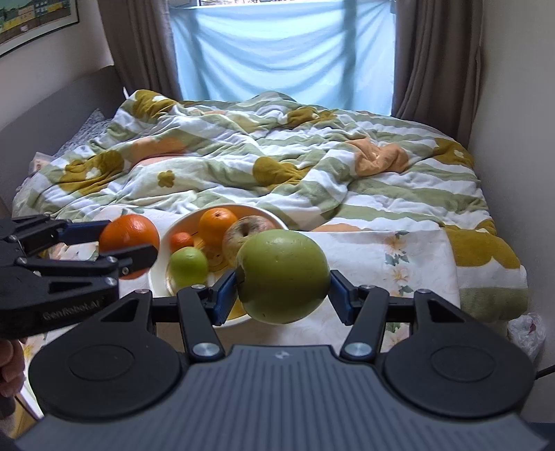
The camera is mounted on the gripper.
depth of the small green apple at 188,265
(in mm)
292 mm.
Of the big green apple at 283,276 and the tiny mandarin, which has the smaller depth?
The big green apple.
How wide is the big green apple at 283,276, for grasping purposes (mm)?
44 mm.
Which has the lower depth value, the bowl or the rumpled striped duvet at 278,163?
The bowl.
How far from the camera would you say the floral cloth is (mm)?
341 mm.
